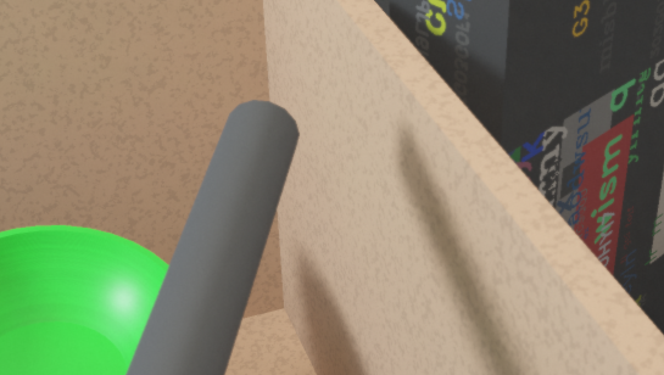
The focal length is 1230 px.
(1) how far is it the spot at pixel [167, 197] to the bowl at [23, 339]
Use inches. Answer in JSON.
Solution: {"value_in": 4.4}
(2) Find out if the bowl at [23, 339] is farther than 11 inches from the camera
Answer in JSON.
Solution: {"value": true}
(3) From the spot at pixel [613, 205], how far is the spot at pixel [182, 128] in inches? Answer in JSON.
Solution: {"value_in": 7.5}
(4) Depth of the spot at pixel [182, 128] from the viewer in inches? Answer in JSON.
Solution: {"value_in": 21.6}
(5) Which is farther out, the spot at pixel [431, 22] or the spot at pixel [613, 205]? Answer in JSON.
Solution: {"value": "spot at pixel [613, 205]"}
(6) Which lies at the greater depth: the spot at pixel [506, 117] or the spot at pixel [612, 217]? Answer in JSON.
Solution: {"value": "spot at pixel [612, 217]"}
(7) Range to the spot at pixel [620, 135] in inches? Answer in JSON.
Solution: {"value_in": 18.8}
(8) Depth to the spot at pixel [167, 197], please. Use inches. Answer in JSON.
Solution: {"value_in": 22.3}
